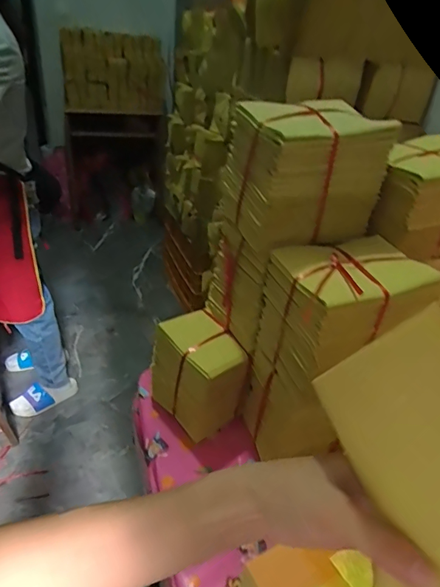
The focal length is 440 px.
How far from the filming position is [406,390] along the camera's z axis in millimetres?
214

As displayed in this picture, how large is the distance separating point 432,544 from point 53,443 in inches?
57.89

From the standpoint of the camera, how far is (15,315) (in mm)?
1447

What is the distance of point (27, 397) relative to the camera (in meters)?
1.591

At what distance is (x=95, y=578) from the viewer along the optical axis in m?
0.290

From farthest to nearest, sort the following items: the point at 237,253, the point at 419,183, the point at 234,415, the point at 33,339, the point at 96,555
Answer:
the point at 33,339, the point at 234,415, the point at 237,253, the point at 419,183, the point at 96,555

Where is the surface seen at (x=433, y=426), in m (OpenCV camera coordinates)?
(0.103, 0.064, 0.211)

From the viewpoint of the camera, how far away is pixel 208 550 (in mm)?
291

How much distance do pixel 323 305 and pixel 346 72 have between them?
1.013 metres

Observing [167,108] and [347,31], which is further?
[167,108]

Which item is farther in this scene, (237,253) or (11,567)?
(237,253)

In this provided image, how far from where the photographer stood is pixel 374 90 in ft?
4.035

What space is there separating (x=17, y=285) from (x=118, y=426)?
1.958 ft

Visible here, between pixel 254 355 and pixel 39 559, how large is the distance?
368 mm

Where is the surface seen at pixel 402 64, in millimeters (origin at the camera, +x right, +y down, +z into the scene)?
(500, -631, 1205)

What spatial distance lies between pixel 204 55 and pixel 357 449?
1.838 meters

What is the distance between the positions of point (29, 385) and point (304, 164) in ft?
4.882

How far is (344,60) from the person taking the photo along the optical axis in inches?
46.53

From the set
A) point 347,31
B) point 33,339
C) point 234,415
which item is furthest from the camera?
point 33,339

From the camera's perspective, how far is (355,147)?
1.606ft

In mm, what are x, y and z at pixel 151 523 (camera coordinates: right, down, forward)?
(-45, 151, 288)

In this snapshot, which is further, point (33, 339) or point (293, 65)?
point (33, 339)

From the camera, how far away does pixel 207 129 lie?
182.0 centimetres
